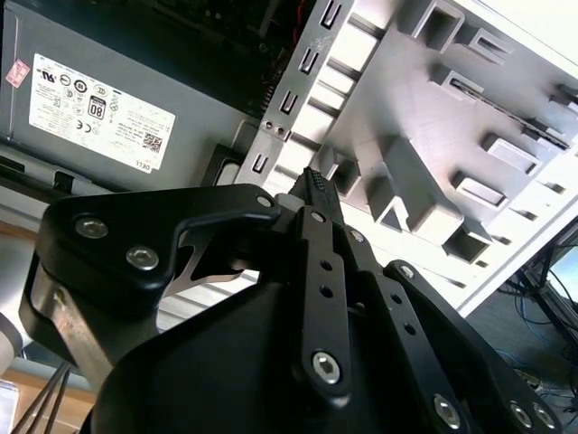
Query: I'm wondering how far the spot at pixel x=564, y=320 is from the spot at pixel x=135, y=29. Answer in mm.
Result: roughly 1302 mm
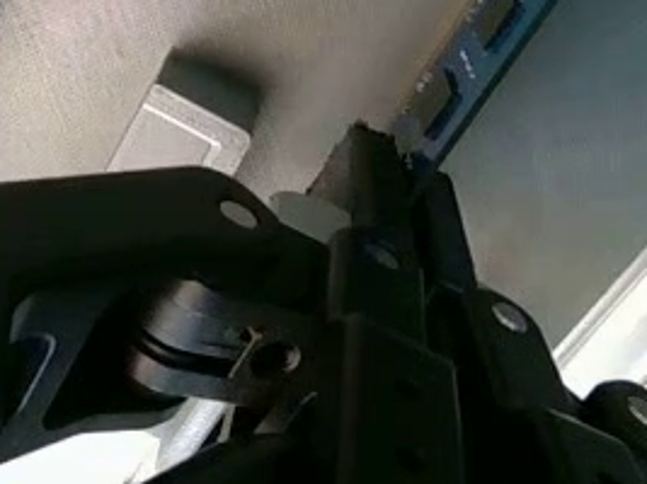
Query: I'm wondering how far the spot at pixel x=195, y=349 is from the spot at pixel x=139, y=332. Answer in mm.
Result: roughly 7 mm
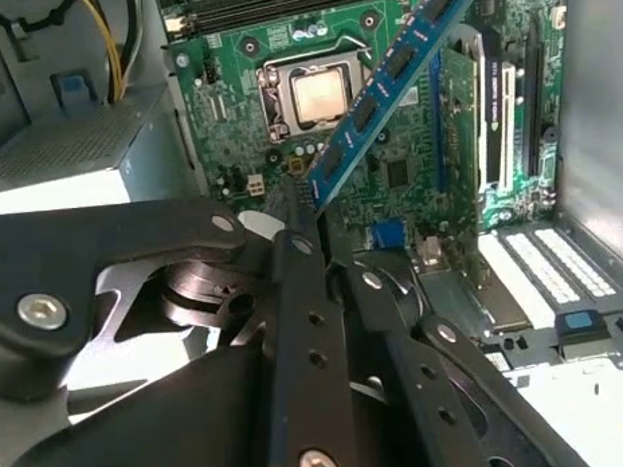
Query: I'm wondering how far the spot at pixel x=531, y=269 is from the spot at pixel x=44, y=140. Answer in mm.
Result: roughly 310 mm
